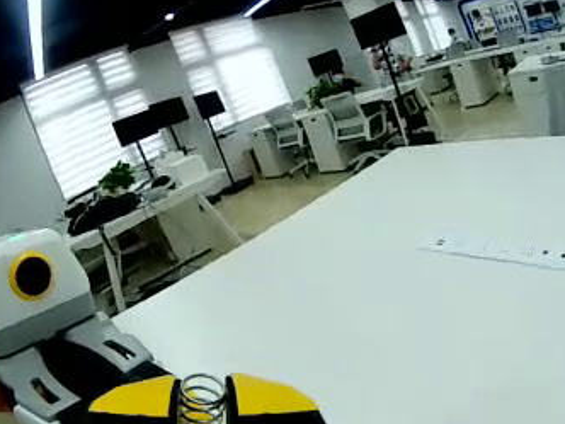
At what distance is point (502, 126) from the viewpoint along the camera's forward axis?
11.643ft

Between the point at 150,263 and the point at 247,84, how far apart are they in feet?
11.294

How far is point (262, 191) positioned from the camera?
4722mm

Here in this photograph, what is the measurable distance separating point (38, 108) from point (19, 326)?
4846 mm

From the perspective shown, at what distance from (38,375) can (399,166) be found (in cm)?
109.5

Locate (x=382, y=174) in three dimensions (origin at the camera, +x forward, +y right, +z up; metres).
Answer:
(1.068, 0.308, 0.112)

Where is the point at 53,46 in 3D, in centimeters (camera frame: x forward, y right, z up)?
(347.1, -276.8, 212.8)

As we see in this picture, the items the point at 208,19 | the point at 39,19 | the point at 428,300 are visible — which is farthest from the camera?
the point at 208,19

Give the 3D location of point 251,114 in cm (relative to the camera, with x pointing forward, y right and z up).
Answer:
(548.9, -46.4, 152.6)

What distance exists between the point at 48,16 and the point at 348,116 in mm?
3468

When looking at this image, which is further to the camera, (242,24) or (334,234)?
(242,24)

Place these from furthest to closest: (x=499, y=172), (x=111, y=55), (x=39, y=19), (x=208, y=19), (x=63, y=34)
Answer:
(x=208, y=19) > (x=111, y=55) > (x=63, y=34) > (x=39, y=19) > (x=499, y=172)

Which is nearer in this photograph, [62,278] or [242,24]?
[62,278]

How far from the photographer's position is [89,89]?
4093 mm

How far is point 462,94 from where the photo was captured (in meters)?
5.007

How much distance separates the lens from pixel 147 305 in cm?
74.6

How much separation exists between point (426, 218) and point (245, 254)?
42.4 cm

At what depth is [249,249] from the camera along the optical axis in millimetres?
879

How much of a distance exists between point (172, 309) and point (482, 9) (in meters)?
8.264

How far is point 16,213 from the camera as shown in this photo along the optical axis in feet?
11.730

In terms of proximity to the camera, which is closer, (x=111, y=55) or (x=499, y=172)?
(x=499, y=172)

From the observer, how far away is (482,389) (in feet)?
0.963

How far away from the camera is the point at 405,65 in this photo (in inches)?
164.35
